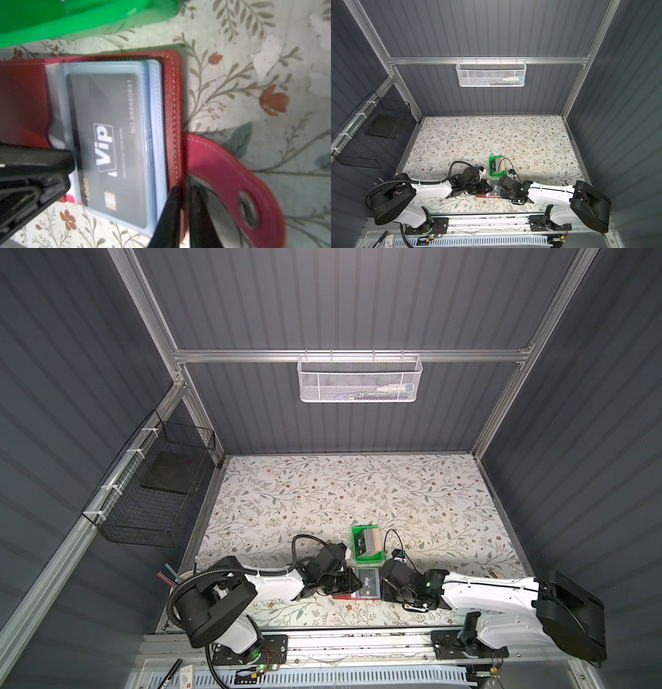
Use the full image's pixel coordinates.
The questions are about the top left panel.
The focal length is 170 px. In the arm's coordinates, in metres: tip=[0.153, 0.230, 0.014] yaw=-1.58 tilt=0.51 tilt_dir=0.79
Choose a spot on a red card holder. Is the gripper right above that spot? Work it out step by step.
Red card holder: pixel (17, 97)
Spot straight below the gripper: (185, 193)
Gap right in the image ≈ -0.133 m
Gap up in the image ≈ 0.048 m
Image right, in the arm's axes = (cos(yaw), sin(yaw)) = (cos(-1.58), sin(-1.58)) = (-0.009, -1.000)
Image up, in the arm's axes = (-sin(yaw), cos(yaw)) = (1.000, -0.009)
Move = gap right * image right + gap up * image up = -0.133 * (-0.009, -1.000) + 0.048 * (1.000, -0.009) = (0.049, 0.133) m
Target = tip + move = (0.153, 0.230) + (0.049, 0.133) = (0.202, 0.363) m
Length of the move = sqrt(0.049^2 + 0.133^2) = 0.142 m
Lined up (within 0.02 m)? 0.142 >= 0.02, so no
